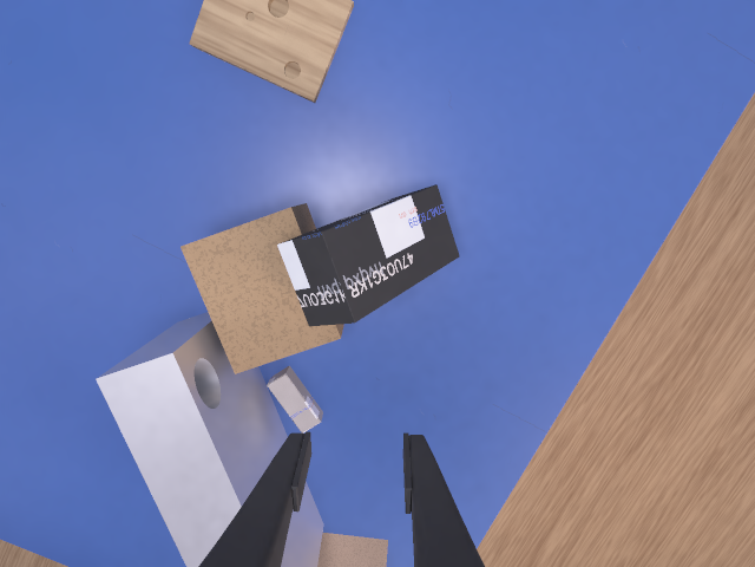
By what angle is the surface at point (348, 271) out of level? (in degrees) Roughly 48 deg.
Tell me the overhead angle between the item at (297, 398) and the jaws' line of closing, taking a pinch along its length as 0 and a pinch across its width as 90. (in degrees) Roughly 57 deg.
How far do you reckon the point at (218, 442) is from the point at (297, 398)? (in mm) Roughly 102 mm.
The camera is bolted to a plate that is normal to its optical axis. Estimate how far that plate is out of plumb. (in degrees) Roughly 79 deg.
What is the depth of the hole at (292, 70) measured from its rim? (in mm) Roughly 4 mm.
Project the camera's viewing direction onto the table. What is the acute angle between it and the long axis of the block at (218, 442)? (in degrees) Roughly 18 deg.
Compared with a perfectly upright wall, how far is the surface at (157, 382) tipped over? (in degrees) Roughly 90 deg.
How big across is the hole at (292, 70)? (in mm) Roughly 12 mm.
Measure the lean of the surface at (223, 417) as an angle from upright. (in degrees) Roughly 0 deg.
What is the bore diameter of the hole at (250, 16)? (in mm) Roughly 7 mm.
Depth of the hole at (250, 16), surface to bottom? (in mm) Roughly 3 mm.
